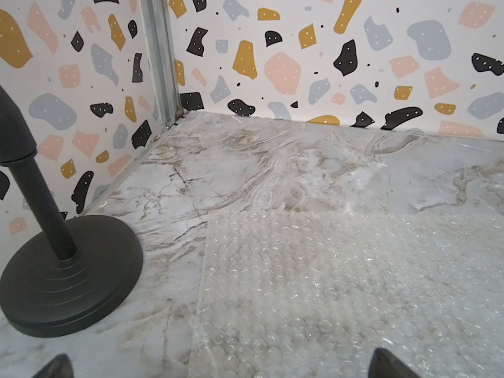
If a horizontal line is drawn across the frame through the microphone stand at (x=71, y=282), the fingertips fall below it.
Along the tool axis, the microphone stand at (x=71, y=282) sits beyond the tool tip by 12.2 cm.
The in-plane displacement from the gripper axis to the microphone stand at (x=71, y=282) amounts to 11.9 cm to the left and 7.5 cm down.
